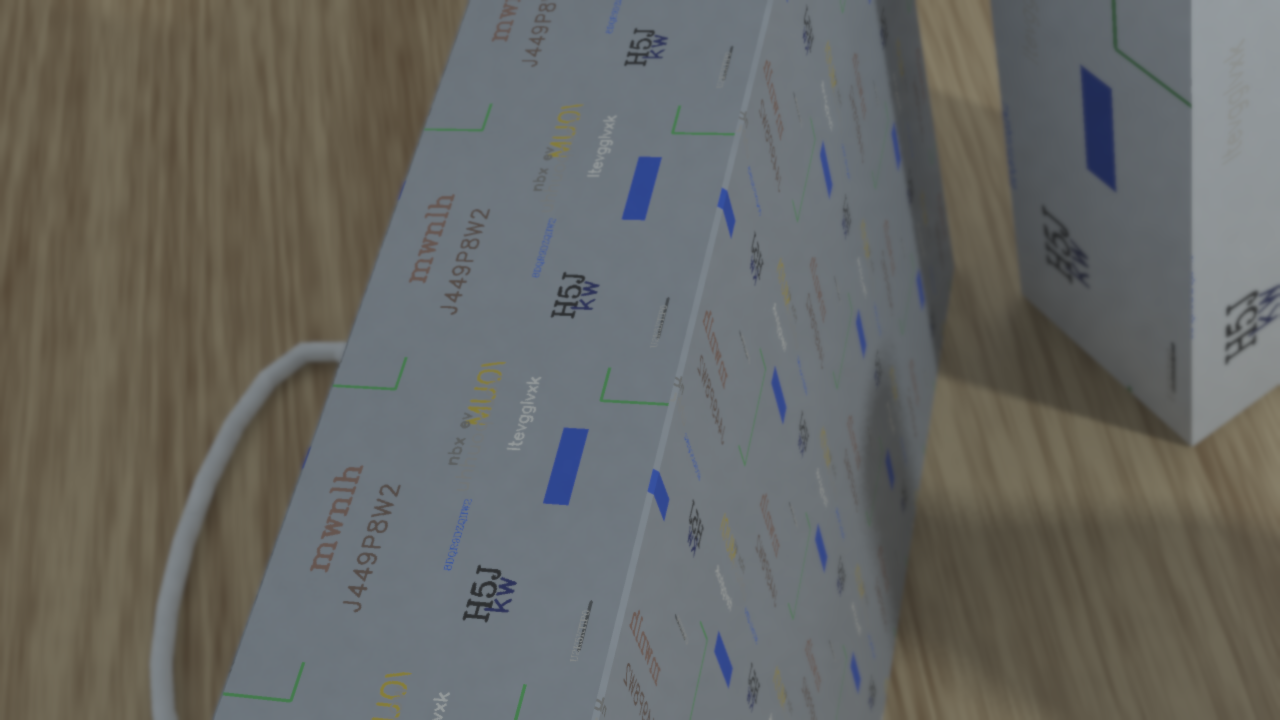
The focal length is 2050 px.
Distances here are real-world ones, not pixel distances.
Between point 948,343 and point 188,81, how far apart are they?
11.41 inches

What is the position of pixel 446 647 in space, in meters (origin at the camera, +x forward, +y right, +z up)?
(0.297, -0.028, -0.042)

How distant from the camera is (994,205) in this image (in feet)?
1.955

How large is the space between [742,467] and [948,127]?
0.284m

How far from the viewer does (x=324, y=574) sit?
1.016 feet

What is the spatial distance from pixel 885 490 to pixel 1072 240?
0.280ft

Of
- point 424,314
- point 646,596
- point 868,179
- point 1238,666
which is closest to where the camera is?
point 646,596

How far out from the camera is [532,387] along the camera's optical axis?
0.322 meters

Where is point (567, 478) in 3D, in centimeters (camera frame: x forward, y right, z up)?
(31.1, -1.1, -1.8)

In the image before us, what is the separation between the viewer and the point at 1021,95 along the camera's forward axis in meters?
0.500

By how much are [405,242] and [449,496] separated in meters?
0.054

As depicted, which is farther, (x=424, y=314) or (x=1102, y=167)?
(x=1102, y=167)

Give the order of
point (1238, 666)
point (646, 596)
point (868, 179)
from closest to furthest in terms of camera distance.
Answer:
point (646, 596) → point (868, 179) → point (1238, 666)

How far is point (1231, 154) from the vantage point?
0.453 metres

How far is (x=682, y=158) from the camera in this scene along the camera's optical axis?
34.4cm

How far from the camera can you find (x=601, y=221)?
13.38 inches

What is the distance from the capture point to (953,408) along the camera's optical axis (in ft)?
1.828

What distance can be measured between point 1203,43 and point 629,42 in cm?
13.0

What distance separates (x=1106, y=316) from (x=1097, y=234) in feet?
0.105

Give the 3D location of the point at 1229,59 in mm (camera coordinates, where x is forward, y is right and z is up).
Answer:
(429, 123, 63)

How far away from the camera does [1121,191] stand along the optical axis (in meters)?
0.483

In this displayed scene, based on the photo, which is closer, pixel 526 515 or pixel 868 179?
pixel 526 515

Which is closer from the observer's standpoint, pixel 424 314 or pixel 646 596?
pixel 646 596
